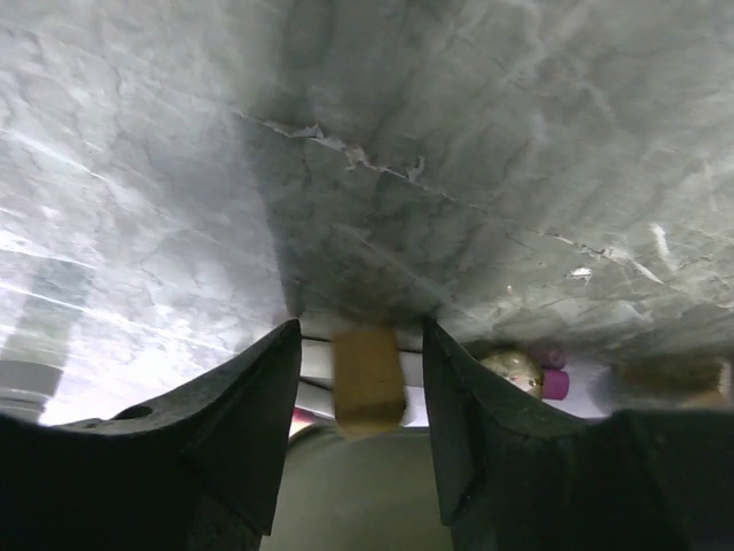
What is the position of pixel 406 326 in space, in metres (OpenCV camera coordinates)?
(0.010, 0.018, 0.149)

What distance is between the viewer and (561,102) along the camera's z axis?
0.206 feet

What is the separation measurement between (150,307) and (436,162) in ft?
0.366

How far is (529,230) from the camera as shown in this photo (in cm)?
9.3

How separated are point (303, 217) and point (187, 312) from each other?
0.076 m

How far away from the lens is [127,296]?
13.8 cm

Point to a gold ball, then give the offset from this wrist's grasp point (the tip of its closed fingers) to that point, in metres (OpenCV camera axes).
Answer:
(513,367), offset (0.052, 0.013, 0.002)

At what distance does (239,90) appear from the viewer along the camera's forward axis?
6.4 centimetres

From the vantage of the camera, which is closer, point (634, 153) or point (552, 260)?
point (634, 153)

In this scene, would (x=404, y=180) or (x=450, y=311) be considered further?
(x=450, y=311)

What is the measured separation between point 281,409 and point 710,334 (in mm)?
136

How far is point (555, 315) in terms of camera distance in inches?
5.29

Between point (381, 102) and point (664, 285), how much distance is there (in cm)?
9.1

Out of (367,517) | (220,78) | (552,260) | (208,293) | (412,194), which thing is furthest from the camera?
(367,517)

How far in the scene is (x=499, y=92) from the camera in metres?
0.062

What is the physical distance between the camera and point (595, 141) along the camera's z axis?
0.228 feet

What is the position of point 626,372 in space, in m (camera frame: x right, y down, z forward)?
(0.106, 0.042, 0.189)

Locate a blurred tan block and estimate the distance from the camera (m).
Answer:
(364, 379), 0.146 m

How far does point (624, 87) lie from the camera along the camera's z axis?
6.0 cm
